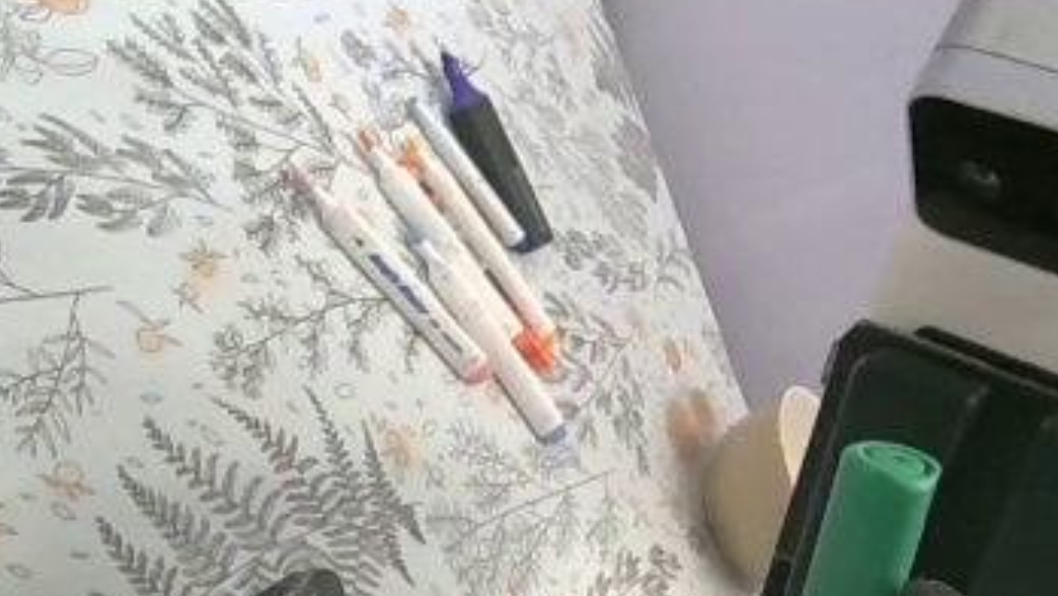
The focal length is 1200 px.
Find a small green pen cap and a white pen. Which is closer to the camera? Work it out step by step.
Small green pen cap: pixel (877, 506), depth: about 14.4 cm
White pen: pixel (351, 232), depth: about 44.3 cm
Comparison: 14.4 < 44.3
Closer: small green pen cap
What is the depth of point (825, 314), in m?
0.792
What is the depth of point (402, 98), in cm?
52.4
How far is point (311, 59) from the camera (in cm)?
47.6
